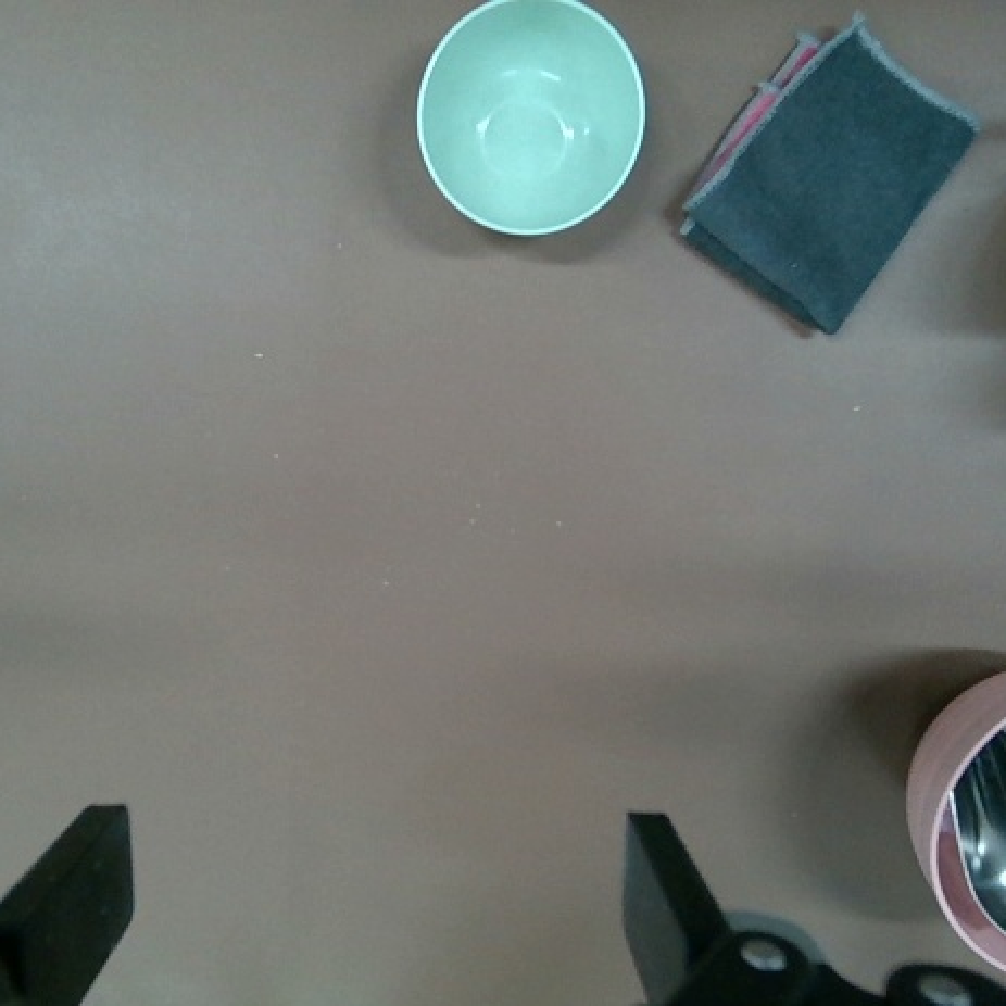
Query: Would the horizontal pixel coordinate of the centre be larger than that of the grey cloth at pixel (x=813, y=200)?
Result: no
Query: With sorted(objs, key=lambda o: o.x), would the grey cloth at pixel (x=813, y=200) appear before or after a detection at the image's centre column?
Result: after
